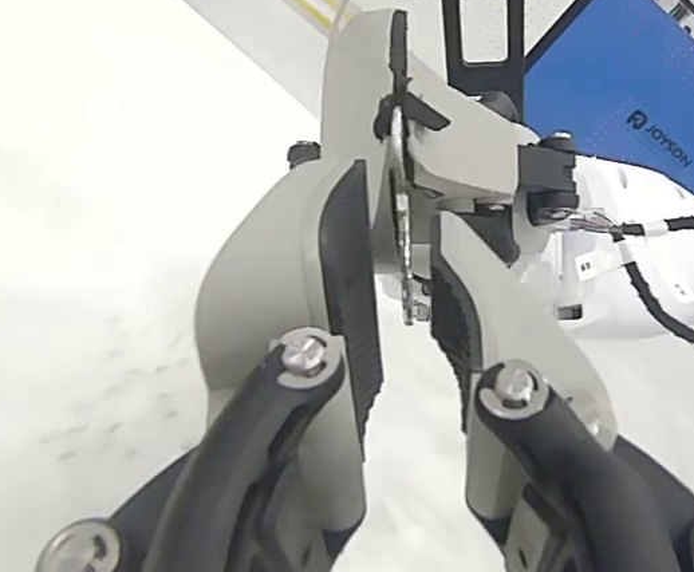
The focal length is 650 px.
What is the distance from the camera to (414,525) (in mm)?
372

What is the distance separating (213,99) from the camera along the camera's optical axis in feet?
1.729

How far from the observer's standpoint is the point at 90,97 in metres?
0.432

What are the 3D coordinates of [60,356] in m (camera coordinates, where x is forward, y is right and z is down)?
(0.305, -0.127, 0.031)

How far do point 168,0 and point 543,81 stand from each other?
2.713 m

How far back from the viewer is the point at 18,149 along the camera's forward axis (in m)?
0.366

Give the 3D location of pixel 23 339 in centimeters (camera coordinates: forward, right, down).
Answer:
(29.9, -14.1, 2.3)

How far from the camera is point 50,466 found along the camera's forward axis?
273 millimetres

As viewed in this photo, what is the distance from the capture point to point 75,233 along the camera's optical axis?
1.163 ft

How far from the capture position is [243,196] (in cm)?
46.9

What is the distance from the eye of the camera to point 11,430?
27.3 cm

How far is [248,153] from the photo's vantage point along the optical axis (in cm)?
51.0

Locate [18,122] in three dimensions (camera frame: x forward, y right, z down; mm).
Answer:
(379, -187, -93)

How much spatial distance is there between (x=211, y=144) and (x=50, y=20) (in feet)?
0.450
